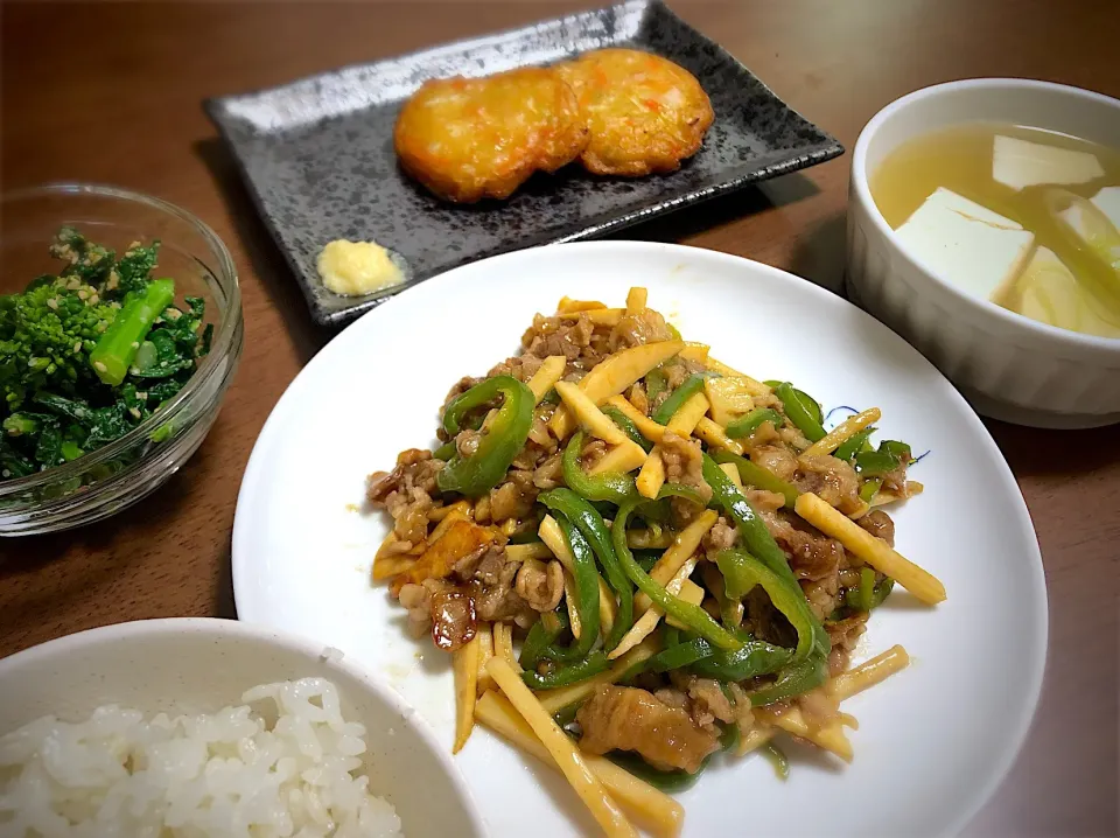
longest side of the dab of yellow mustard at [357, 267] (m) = 0.03
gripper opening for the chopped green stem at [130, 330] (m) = 0.01
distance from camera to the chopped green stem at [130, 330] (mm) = 285
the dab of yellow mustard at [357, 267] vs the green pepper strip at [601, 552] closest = green pepper strip
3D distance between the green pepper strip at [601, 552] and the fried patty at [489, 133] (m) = 0.19
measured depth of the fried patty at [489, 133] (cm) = 38
